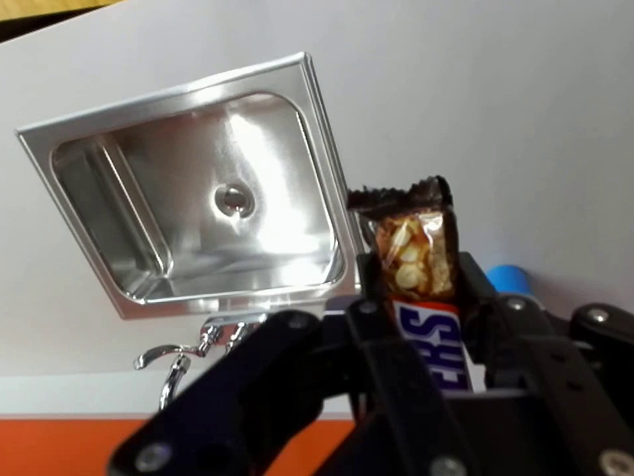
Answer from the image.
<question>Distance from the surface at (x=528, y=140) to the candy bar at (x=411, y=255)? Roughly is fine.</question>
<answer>Roughly 47 centimeters</answer>
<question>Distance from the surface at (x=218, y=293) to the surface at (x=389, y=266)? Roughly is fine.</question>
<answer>Roughly 68 centimeters</answer>
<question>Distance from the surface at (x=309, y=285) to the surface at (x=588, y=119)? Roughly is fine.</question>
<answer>Roughly 44 centimeters</answer>
